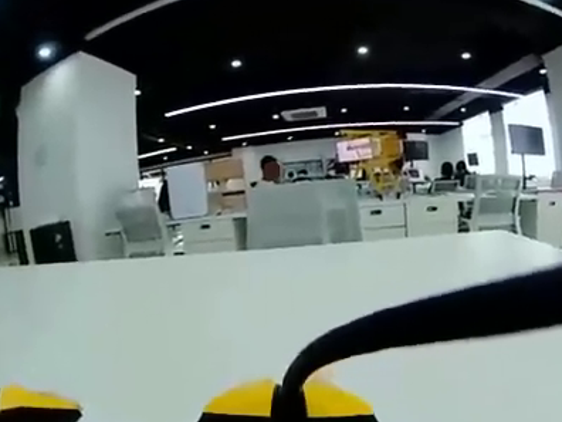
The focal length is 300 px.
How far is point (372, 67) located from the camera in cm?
410.4

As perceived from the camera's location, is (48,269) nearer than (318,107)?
Yes

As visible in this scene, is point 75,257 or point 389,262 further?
point 75,257

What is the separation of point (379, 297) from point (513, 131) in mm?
3526

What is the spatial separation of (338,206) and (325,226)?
91 mm

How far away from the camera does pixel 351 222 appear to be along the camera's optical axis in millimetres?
1120

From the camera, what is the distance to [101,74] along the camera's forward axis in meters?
2.423

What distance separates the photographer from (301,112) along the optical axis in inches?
193.78

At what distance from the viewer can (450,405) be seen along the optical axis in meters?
0.135

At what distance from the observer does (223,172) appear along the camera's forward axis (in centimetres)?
277.5

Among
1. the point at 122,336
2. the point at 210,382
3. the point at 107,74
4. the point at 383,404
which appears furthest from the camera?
the point at 107,74

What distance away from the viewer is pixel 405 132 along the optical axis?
16.372ft

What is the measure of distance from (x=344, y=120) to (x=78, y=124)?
162.79 inches

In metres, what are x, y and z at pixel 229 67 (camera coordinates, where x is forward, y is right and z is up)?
(3.898, -0.737, 2.058)

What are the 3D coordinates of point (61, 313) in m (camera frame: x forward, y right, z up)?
(0.354, -0.343, -0.149)

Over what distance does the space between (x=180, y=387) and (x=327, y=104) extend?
5.187 metres

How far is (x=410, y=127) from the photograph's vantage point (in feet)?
16.199
